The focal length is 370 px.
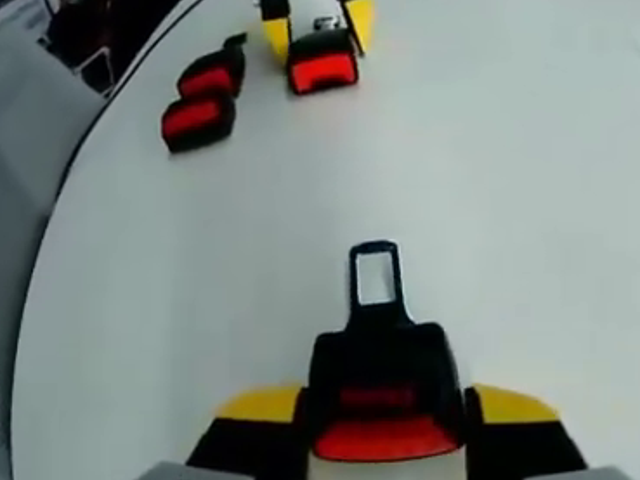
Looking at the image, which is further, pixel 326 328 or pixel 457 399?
pixel 326 328

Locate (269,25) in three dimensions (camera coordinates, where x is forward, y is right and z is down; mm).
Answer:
(251, -45, -167)

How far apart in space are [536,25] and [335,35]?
211 mm

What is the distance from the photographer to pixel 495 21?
28.4cm

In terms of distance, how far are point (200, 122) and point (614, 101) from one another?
299 mm

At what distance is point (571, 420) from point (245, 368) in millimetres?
134

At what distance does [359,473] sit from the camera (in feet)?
0.375

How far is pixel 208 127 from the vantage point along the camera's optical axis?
0.237 m

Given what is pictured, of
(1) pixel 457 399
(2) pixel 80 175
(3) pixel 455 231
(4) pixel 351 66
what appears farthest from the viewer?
(2) pixel 80 175

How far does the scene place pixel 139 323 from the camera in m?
0.177

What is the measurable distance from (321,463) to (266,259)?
9.9cm

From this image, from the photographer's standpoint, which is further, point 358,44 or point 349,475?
point 358,44

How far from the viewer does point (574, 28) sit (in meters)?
0.258

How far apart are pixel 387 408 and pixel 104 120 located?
1.335 ft

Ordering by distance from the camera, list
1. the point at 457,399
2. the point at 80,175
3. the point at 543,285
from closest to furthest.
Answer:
1. the point at 457,399
2. the point at 543,285
3. the point at 80,175

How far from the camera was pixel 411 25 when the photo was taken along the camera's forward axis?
0.991ft

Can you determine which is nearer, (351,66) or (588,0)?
(351,66)

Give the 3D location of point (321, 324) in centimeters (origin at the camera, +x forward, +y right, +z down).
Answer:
(15.3, 0.0, 3.6)

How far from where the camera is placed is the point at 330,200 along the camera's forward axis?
19.2cm

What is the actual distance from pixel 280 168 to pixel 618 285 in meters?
0.193

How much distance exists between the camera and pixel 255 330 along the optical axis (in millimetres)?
159

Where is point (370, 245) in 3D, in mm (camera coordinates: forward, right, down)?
(154, 21, 2)

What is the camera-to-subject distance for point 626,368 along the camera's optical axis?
10.3 centimetres
